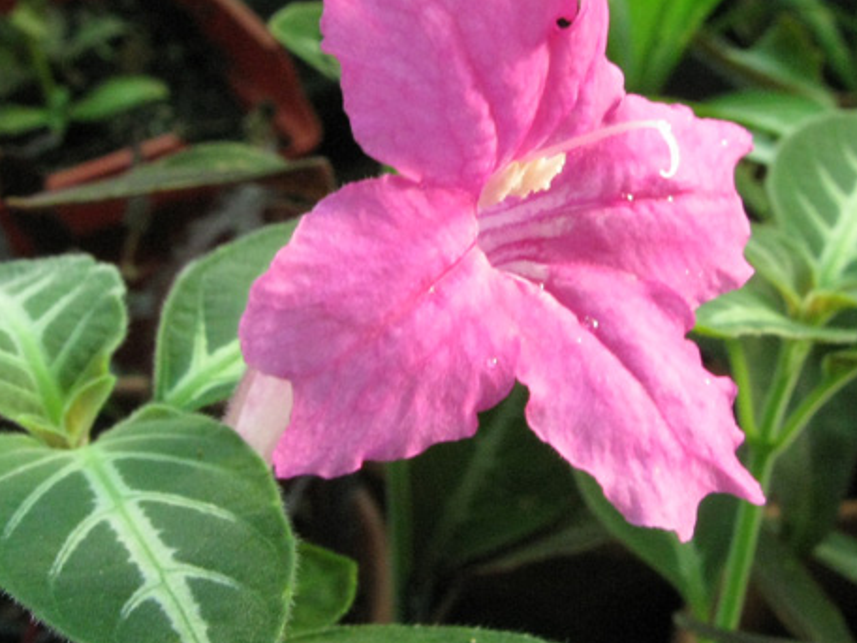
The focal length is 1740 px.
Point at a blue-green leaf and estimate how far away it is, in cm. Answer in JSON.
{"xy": [211, 320], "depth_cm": 15.2}
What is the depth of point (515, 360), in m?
0.123
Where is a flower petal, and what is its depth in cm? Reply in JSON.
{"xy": [583, 29], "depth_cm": 12.8}
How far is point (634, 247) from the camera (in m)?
0.138
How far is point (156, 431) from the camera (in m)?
0.133
